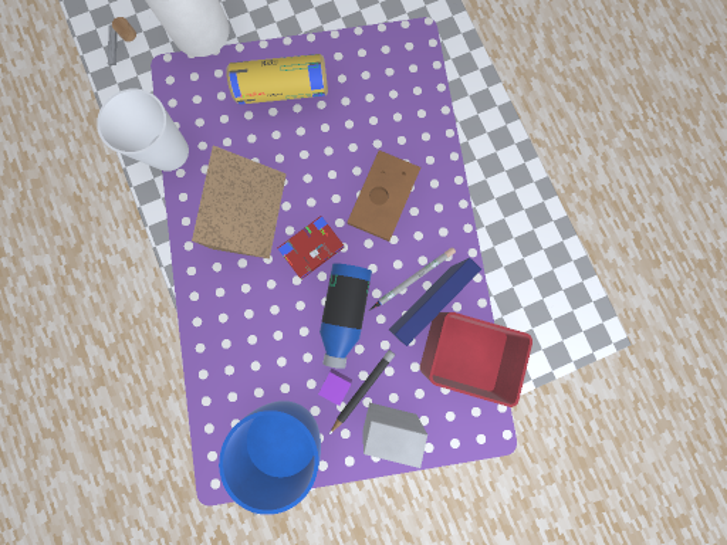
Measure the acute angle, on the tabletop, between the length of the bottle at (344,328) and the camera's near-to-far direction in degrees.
5

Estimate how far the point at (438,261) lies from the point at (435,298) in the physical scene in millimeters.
104

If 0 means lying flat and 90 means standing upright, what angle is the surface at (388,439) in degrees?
0

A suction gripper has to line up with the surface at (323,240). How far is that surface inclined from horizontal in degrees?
0

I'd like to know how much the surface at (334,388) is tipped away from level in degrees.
0

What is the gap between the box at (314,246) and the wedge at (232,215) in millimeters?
12

